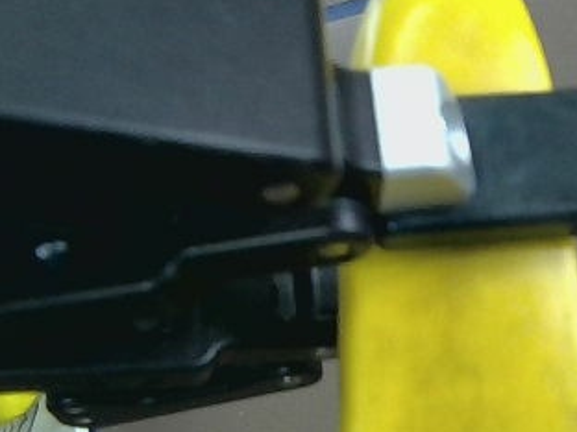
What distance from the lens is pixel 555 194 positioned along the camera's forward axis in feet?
0.36

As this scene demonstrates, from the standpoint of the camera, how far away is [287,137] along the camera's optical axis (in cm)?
9.4

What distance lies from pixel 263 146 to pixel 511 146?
38 millimetres

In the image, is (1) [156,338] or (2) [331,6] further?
(2) [331,6]

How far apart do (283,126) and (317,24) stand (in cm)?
1.5

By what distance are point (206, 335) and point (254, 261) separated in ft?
0.10

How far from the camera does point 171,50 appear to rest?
0.09 meters

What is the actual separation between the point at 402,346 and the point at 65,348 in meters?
0.05

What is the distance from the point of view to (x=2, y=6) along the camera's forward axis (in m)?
0.09

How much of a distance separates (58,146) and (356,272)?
4.8 centimetres

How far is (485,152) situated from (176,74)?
43mm

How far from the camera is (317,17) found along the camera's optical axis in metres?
0.10

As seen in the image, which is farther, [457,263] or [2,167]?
[457,263]

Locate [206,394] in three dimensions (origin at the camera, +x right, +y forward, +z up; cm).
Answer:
(-1.5, 16.5, -3.4)

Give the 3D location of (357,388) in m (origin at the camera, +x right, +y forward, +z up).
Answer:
(0.009, 0.113, -0.023)

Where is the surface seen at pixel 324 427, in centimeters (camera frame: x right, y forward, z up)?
(1.9, 44.4, -11.0)

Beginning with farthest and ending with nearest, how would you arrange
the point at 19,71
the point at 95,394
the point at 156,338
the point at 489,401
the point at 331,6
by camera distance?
the point at 331,6 > the point at 95,394 > the point at 156,338 > the point at 489,401 > the point at 19,71

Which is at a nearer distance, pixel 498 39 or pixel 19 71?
pixel 19 71

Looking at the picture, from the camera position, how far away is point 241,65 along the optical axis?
0.10m

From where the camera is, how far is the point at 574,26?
0.39m

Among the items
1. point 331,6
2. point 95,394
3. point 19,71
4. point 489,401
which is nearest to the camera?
point 19,71

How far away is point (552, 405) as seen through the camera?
0.351 feet

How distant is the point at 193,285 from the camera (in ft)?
0.38
